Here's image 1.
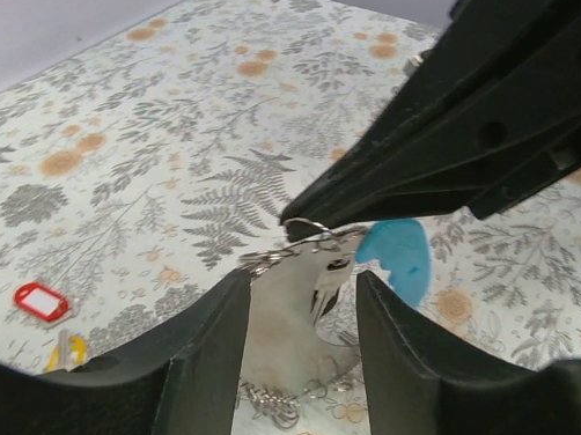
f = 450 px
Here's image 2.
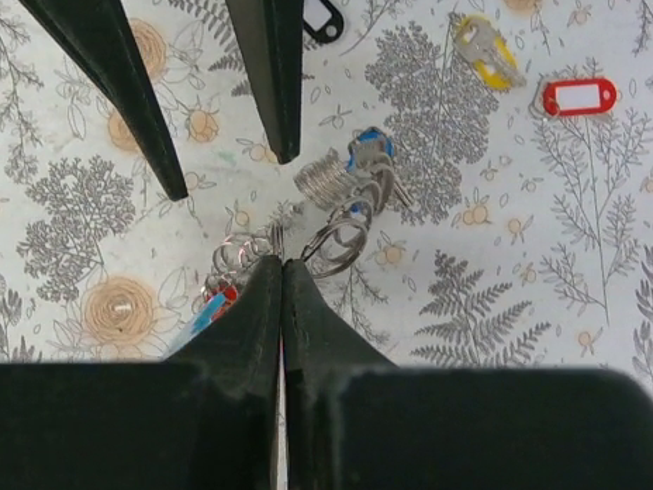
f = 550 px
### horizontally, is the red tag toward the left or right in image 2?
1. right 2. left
1. right

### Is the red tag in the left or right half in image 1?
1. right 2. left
2. left

